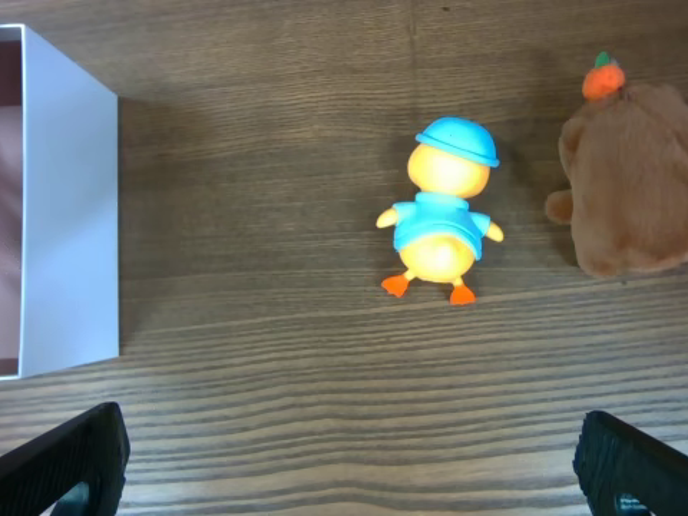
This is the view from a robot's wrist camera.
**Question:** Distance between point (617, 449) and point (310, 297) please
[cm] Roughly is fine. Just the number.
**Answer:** 25

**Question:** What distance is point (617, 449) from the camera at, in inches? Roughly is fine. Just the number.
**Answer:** 3

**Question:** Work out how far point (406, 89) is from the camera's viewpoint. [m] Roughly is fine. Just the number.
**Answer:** 0.33

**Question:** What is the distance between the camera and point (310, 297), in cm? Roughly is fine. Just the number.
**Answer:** 32

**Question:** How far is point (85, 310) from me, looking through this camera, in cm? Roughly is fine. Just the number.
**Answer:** 29

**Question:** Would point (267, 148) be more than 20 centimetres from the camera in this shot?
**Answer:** yes

